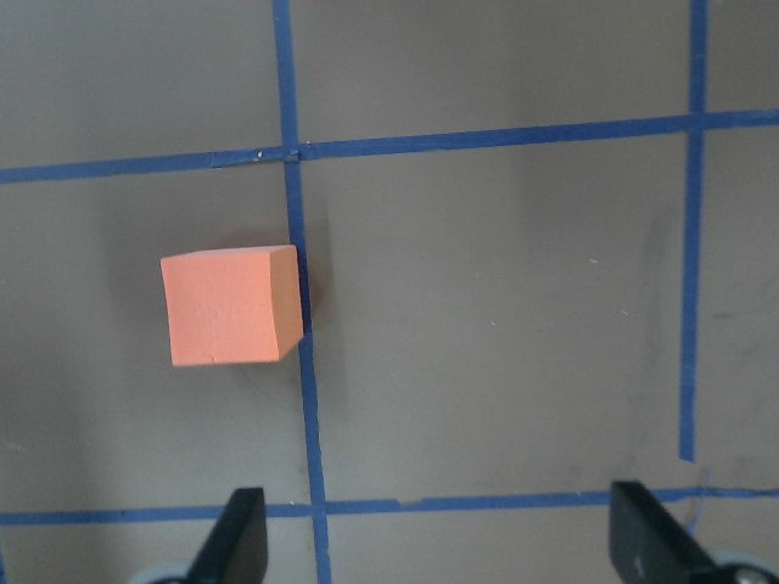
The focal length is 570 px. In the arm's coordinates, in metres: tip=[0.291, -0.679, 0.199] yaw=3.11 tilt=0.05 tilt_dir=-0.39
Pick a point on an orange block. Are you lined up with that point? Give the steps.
Orange block: at (234, 298)
Going straight down, the gripper lands at: (428, 355)
Offset right in the image ≈ -0.103 m
Offset up in the image ≈ 0.046 m
Image right, in the arm's axes = (cos(yaw), sin(yaw)) = (cos(3.11), sin(3.11)) = (-1.000, 0.032)
Image up, in the arm's axes = (-sin(yaw), cos(yaw)) = (-0.032, -1.000)
Move = offset right × image right + offset up × image up = -0.103 × (-1.000, 0.032) + 0.046 × (-0.032, -1.000) = (0.102, -0.049) m
Goal = tip + move = (0.291, -0.679) + (0.102, -0.049) = (0.393, -0.728) m
Distance to move = √(0.102² + (-0.049)²) = 0.113 m
Lined up (within 0.02 m)? 0.113 ≥ 0.02, so no
